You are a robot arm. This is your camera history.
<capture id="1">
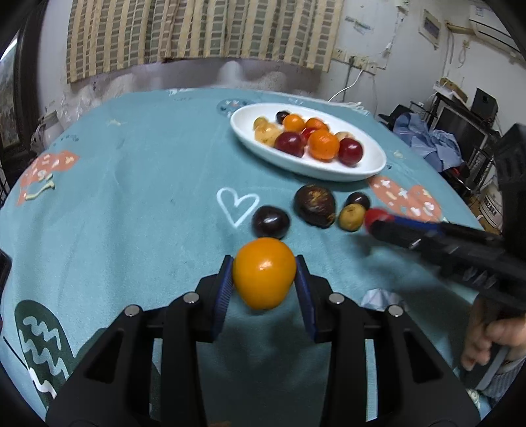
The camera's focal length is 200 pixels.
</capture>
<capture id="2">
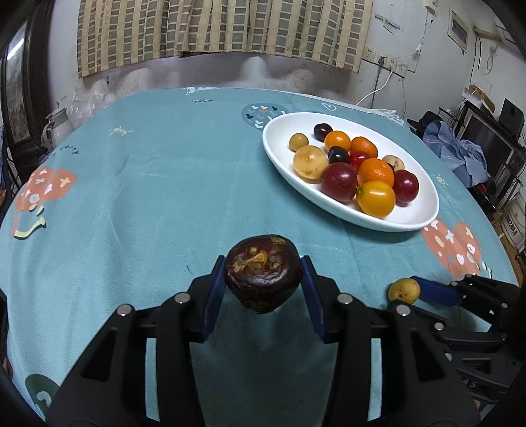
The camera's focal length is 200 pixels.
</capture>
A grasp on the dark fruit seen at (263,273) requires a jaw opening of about 4.4 cm.
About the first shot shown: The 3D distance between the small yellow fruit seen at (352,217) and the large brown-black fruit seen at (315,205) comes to 4.0 cm.
